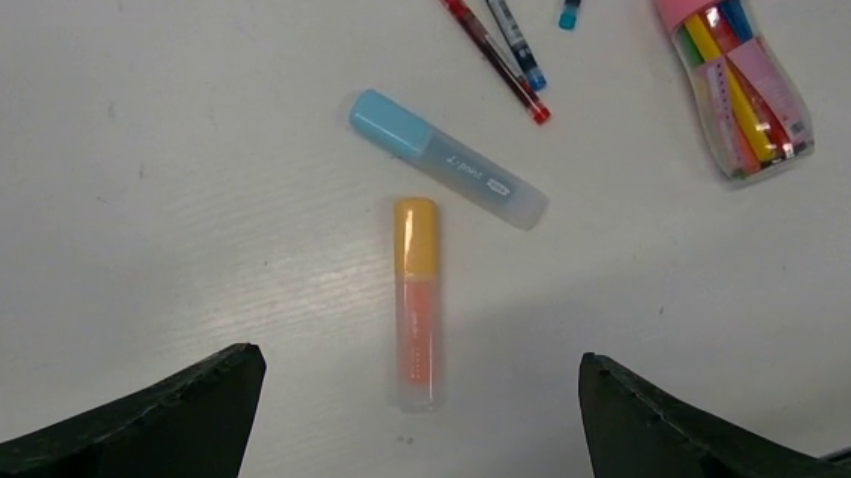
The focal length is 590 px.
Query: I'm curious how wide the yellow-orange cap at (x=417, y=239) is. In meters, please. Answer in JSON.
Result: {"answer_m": 0.024}
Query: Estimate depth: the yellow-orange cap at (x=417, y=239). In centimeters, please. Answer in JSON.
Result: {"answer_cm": 31.8}
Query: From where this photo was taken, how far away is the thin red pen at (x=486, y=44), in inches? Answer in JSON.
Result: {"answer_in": 13.0}
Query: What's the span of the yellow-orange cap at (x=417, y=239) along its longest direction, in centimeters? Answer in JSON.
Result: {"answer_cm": 4.1}
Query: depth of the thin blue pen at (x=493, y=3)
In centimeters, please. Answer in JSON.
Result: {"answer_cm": 33.3}
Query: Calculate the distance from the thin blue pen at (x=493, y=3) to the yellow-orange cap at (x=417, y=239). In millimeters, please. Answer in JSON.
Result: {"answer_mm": 143}
